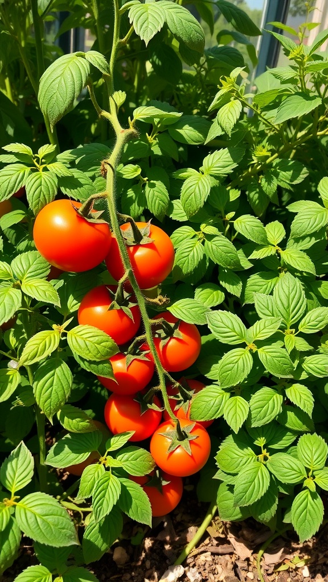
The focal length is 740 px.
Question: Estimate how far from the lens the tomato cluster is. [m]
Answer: 0.67 m, roughly.

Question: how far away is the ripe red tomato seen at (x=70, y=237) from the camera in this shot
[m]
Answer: I'd estimate 0.63 m.

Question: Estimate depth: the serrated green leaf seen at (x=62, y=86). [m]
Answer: 0.65 m, roughly.

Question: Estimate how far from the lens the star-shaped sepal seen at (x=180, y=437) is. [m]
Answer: Roughly 0.68 m.

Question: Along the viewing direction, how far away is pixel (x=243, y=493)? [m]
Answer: The depth is 0.67 m.

